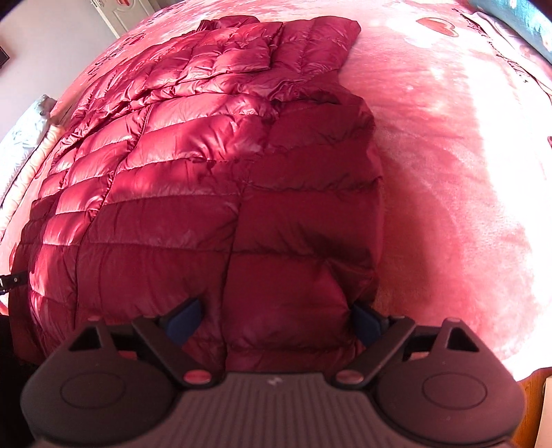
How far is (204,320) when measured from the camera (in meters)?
0.143

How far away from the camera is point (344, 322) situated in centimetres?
12.1

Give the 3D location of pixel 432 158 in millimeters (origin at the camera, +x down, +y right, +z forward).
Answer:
(-64, 121, 164)

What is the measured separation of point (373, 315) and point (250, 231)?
86 millimetres

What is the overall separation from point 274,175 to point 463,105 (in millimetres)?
215

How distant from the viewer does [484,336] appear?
111mm

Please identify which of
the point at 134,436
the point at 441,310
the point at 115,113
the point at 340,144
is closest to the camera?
the point at 134,436

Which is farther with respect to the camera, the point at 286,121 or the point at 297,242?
the point at 286,121

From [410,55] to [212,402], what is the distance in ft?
1.226

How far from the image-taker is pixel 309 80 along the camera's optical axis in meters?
0.203

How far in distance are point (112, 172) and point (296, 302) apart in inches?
9.16

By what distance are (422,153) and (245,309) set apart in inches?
6.73

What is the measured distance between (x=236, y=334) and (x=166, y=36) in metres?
0.754

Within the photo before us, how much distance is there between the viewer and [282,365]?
125 millimetres

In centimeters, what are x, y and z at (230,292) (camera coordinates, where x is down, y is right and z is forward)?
(2.8, -2.5, 14.0)

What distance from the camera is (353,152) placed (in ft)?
0.485

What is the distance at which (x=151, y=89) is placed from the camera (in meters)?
0.240

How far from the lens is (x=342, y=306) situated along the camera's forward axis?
0.123 m

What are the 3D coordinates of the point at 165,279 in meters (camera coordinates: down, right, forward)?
(0.024, -0.069, 0.151)

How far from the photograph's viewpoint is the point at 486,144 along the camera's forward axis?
15.5 cm

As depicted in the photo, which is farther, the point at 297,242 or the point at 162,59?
the point at 162,59

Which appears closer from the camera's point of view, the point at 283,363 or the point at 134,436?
the point at 134,436

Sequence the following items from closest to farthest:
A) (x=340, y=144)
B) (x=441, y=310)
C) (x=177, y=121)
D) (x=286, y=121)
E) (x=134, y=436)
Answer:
(x=134, y=436)
(x=441, y=310)
(x=340, y=144)
(x=286, y=121)
(x=177, y=121)
